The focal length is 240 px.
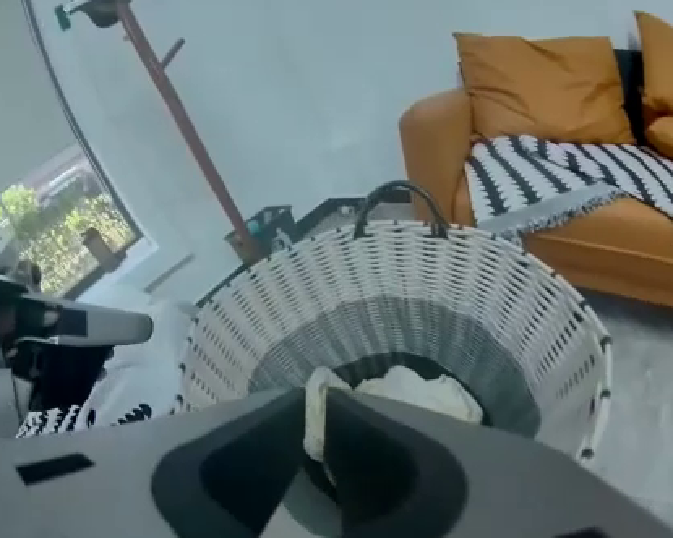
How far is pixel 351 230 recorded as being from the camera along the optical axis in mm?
359

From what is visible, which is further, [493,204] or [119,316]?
[493,204]

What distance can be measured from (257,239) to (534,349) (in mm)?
820

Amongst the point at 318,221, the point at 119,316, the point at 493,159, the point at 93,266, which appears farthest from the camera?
the point at 318,221

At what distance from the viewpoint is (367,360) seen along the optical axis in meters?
0.482

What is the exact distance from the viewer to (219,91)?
0.842m

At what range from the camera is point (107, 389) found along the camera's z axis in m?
0.376

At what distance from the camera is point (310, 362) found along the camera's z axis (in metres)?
0.443

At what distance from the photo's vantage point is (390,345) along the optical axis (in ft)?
1.555

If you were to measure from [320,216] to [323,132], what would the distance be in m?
0.475

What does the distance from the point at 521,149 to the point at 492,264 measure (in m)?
0.433

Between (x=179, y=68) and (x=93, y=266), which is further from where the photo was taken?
(x=93, y=266)

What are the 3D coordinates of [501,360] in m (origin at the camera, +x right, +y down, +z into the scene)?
(0.226, 0.122, 0.291)

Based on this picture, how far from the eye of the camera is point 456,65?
2.418 ft

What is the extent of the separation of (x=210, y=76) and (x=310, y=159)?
2.120 feet

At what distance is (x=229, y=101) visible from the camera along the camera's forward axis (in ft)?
2.896

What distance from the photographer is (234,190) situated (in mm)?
995

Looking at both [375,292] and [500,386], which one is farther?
[375,292]

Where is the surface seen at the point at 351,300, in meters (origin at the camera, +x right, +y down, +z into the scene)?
(0.025, 0.054, 0.419)

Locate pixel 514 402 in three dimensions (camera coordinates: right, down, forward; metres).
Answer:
(0.238, 0.173, 0.264)

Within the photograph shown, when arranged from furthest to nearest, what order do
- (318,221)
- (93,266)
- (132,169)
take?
1. (318,221)
2. (93,266)
3. (132,169)

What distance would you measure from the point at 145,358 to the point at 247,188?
0.839 meters
